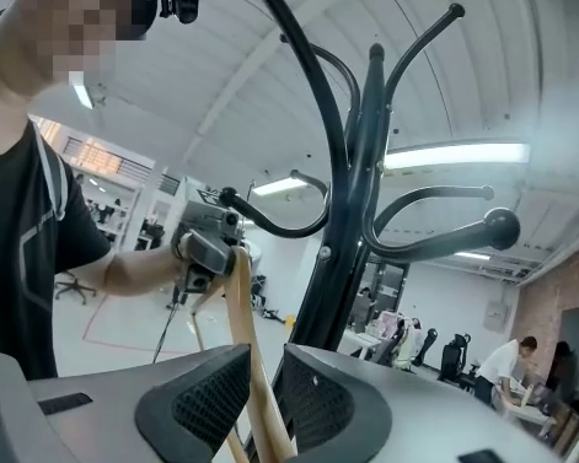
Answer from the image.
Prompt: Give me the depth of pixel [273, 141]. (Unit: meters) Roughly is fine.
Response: About 2.4 m.

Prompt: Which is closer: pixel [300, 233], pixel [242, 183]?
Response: Pixel [300, 233].

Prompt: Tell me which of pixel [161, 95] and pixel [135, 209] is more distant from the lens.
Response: Pixel [135, 209].

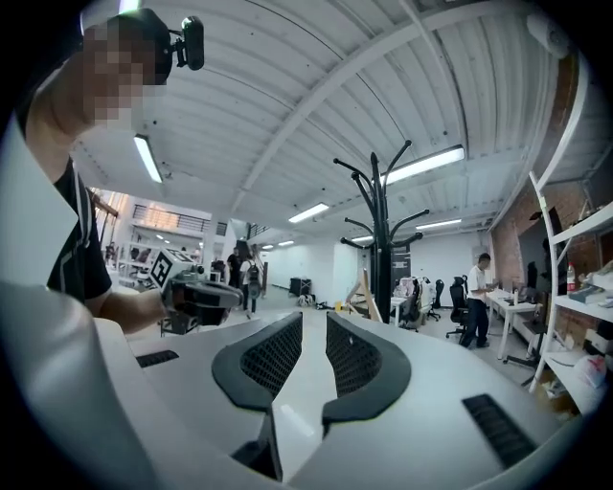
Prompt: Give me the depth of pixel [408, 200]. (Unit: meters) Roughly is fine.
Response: About 2.8 m.

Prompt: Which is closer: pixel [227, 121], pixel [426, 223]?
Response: Pixel [227, 121].

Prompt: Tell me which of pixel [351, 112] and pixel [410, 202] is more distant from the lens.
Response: Pixel [410, 202].

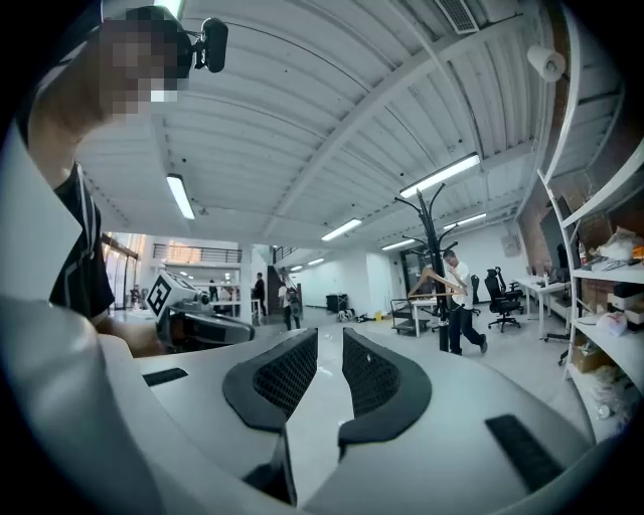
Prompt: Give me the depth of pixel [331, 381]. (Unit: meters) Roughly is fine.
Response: About 1.6 m.

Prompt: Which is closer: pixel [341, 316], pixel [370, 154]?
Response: Pixel [370, 154].

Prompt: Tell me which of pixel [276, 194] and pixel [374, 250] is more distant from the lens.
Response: Pixel [374, 250].

